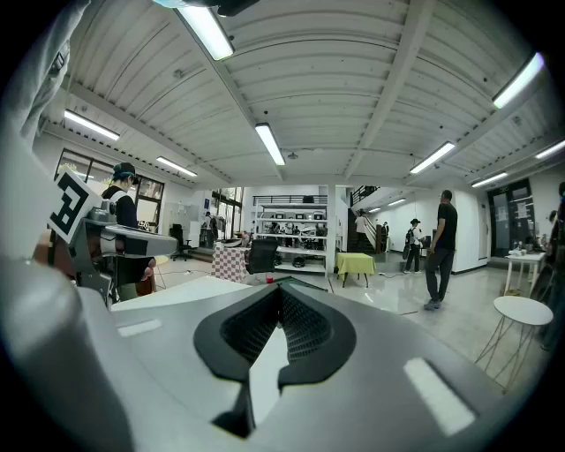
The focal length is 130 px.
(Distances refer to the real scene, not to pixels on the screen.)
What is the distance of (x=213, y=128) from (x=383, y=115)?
9.039 ft

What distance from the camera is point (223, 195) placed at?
5.17 meters

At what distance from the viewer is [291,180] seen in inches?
161.00

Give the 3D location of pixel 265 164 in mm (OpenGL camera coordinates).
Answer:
(-425, 1530, -3462)

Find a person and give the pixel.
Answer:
(438, 248)

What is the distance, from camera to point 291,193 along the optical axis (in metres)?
5.54

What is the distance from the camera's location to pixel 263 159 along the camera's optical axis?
318.0cm

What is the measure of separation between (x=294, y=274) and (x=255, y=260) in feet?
5.08

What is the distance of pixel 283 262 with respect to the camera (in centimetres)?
382.5

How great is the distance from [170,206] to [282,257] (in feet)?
13.77

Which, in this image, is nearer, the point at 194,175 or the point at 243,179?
the point at 194,175

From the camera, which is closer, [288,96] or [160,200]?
[288,96]

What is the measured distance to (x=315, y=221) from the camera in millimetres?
3347

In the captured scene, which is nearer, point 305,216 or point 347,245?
point 305,216

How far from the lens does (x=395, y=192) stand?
3834 millimetres

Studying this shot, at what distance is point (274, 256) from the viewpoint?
7.545 feet

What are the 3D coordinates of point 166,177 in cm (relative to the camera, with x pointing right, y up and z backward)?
(-397.5, 149.3, -368.4)

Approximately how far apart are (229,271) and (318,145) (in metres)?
2.98
